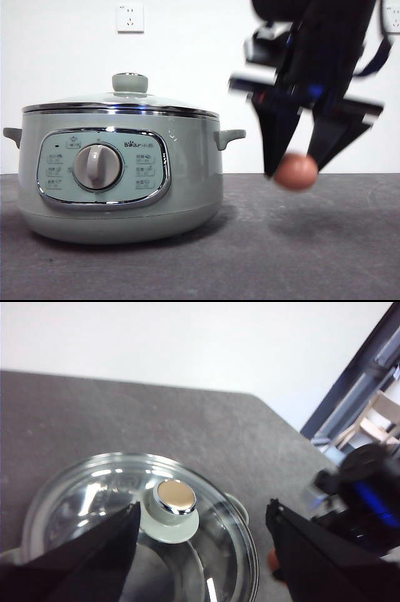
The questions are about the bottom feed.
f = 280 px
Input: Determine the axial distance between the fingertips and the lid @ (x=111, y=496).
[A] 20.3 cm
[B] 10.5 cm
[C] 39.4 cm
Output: [A]
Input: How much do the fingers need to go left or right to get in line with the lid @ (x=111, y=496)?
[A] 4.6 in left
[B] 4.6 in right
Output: [A]
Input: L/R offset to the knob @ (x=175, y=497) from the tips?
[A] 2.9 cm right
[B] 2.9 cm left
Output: [B]
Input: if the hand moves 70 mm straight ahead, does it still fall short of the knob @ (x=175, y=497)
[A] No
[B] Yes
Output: [B]
